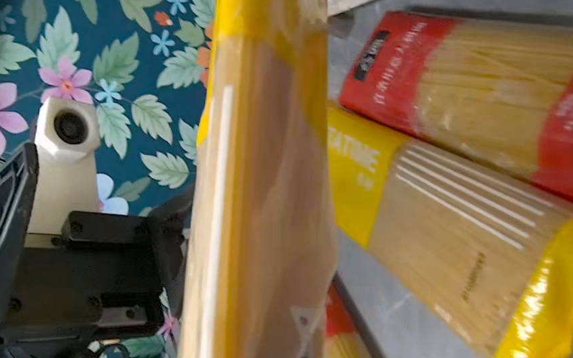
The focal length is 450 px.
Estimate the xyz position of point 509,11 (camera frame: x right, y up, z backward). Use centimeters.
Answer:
(14.4, 10.1, -35.1)

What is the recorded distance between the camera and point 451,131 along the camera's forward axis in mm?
316

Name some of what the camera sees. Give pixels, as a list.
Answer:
- yellow spaghetti pack (255,172)

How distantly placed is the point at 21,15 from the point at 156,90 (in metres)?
0.182

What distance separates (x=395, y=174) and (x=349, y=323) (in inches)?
4.21

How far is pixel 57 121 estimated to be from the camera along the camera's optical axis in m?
0.276

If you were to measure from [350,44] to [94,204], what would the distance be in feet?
1.083

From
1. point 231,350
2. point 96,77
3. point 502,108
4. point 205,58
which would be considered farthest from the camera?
point 205,58

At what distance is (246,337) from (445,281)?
228 millimetres

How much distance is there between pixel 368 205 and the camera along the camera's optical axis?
36.0cm

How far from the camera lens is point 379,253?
1.128 feet

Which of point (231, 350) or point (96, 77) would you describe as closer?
point (231, 350)

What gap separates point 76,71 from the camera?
57.3 cm

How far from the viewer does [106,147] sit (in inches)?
23.74

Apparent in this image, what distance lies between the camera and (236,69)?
0.085 metres

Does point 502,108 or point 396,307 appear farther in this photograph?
point 396,307

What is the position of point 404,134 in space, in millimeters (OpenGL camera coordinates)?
(81, 27, -355)

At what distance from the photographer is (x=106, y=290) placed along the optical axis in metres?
0.243
